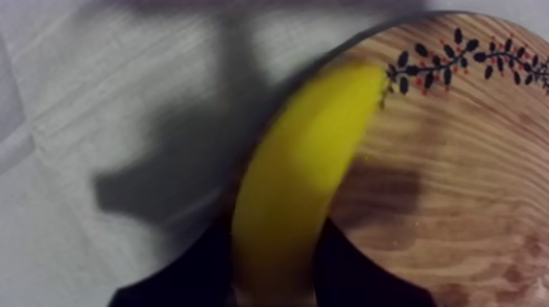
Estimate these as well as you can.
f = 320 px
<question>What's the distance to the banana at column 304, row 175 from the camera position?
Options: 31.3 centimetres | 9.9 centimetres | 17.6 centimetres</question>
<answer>9.9 centimetres</answer>
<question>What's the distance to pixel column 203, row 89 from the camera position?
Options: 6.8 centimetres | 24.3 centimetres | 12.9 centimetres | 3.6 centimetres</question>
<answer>12.9 centimetres</answer>
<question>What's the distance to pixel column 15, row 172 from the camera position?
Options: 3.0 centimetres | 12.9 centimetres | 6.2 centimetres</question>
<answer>12.9 centimetres</answer>
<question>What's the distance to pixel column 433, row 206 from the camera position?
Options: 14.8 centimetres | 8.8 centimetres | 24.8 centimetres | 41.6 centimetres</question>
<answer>14.8 centimetres</answer>
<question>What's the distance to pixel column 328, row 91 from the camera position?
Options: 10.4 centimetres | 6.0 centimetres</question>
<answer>10.4 centimetres</answer>
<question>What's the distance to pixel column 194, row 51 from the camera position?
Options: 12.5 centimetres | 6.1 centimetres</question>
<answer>12.5 centimetres</answer>
